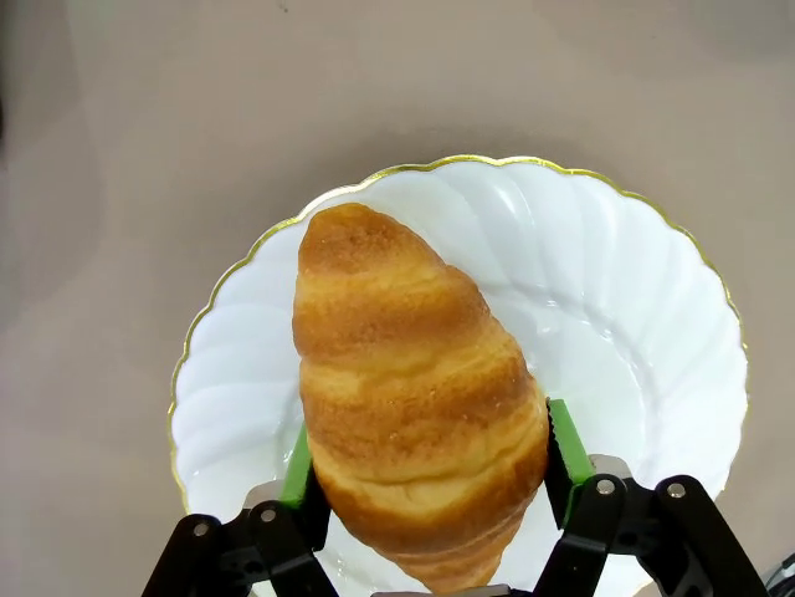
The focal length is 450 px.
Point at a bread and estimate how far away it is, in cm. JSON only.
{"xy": [416, 399], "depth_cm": 10.4}
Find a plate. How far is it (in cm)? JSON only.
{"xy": [647, 323], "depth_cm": 13.7}
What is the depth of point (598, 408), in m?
0.150
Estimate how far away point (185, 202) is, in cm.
13.8
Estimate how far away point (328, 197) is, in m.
0.124
